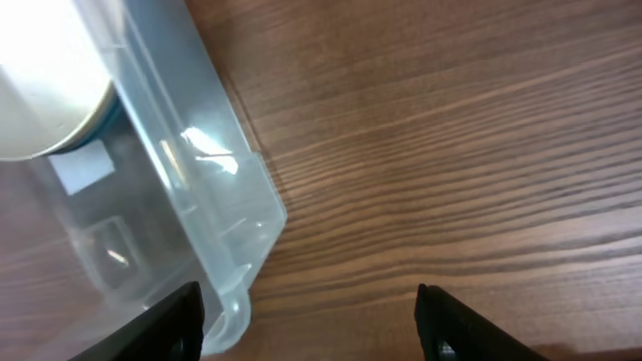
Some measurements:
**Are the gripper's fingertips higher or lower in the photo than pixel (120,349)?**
higher

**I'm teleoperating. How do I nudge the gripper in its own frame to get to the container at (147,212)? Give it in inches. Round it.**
7 in to the left, then 4 in down, then 8 in forward

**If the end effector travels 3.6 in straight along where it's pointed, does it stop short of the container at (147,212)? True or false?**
true

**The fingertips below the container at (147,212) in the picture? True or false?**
true

